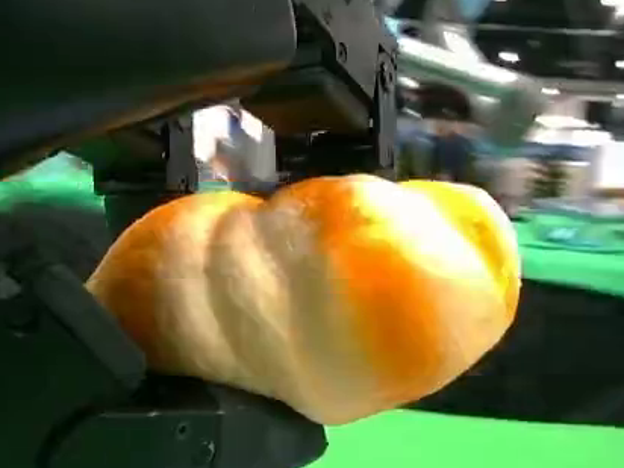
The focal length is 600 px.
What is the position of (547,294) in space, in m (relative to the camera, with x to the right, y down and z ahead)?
(0.310, 0.080, 0.788)

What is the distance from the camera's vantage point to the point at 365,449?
14.57 inches

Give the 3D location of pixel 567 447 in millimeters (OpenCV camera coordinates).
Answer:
(169, 142, 395)

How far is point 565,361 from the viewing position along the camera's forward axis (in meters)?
0.781

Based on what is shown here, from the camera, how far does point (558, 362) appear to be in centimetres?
78.0

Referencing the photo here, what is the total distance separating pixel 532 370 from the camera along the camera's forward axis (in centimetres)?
77.5

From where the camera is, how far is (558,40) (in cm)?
469.4

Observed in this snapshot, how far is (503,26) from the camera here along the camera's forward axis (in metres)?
4.733

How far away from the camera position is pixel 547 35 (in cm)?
470.1

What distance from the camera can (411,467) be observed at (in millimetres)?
352

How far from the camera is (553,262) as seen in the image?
799mm

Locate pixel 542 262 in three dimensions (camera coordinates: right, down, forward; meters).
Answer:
(0.308, 0.039, 0.799)
